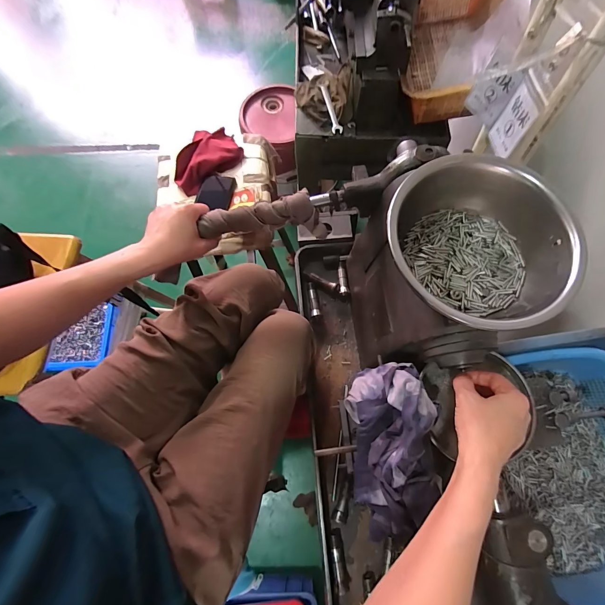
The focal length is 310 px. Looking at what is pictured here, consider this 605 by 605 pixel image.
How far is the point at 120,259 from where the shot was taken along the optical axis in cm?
39.4

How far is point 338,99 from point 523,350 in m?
0.670

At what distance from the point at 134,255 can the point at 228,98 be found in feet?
7.965

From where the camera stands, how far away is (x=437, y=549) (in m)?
0.227

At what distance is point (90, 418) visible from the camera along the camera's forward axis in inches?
16.01

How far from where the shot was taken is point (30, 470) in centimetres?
26.5

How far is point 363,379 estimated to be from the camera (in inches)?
14.58

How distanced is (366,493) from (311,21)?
1.209 meters

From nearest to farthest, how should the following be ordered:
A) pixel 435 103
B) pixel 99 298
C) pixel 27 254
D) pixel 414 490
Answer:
pixel 414 490, pixel 99 298, pixel 27 254, pixel 435 103

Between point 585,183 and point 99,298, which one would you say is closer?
point 99,298

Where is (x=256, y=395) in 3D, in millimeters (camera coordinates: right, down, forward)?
(-62, 131, 427)

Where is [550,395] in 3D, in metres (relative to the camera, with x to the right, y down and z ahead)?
(0.328, 0.125, 0.387)

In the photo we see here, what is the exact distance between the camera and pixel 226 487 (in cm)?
37.9

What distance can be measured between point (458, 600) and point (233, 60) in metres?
2.737

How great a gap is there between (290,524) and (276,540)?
6.8cm

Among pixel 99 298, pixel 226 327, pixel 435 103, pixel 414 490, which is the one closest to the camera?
pixel 414 490

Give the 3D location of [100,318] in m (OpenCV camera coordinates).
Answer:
(-0.837, 0.077, 1.349)

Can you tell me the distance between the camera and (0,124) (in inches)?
74.56

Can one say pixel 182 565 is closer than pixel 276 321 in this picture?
Yes

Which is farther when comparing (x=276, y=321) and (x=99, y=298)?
(x=276, y=321)

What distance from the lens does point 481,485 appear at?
0.246 meters

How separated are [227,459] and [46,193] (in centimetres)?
188.3

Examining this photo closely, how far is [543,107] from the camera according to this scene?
398mm
